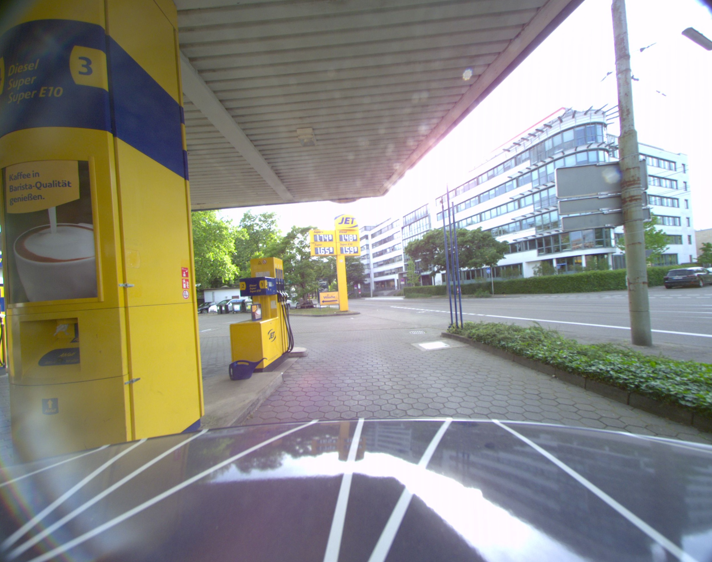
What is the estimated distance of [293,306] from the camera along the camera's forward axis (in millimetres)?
30520

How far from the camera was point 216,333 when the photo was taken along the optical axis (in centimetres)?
1393

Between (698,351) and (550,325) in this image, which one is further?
(550,325)

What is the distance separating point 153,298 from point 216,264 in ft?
121

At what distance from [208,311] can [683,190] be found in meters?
76.9

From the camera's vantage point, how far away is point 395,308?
23855 mm

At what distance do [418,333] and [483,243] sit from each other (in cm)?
2504

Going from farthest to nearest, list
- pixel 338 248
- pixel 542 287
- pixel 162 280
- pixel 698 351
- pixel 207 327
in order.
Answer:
pixel 542 287, pixel 338 248, pixel 207 327, pixel 698 351, pixel 162 280

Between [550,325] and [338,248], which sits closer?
[550,325]

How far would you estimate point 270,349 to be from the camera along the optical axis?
16.7ft

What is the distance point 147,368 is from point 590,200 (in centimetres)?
871

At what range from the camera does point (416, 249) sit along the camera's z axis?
34720mm

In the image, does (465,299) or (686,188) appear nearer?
(465,299)

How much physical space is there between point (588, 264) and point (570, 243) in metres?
5.26

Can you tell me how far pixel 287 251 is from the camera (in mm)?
29279

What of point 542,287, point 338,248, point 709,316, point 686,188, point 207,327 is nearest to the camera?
point 709,316

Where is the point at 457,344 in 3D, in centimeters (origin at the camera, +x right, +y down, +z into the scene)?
(290, 181, 727)

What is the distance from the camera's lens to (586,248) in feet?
100

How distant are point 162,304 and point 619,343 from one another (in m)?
10.0

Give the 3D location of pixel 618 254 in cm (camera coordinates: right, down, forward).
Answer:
(3667, -363, 3553)

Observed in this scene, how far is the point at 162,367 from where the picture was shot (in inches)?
92.4

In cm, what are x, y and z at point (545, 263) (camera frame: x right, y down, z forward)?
(2356, -217, 3175)

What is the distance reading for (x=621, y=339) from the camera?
294 inches
